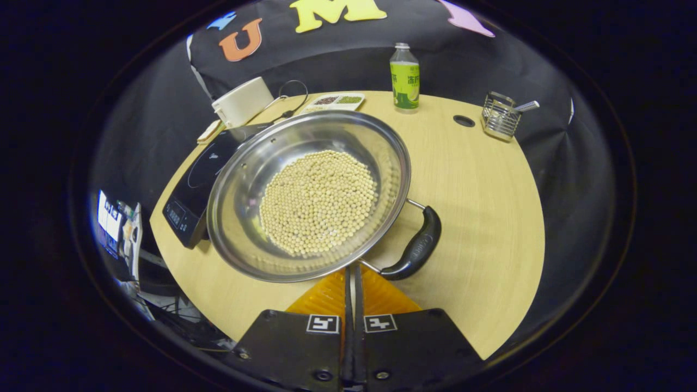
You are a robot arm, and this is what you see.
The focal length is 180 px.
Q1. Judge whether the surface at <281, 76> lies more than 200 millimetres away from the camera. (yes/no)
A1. yes

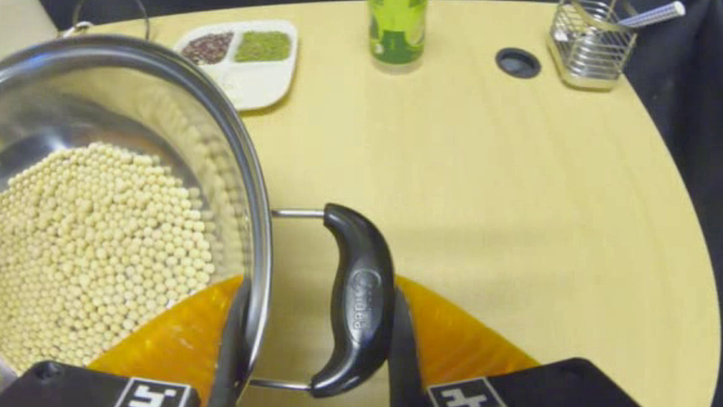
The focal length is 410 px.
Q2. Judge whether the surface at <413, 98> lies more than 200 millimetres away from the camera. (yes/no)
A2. yes

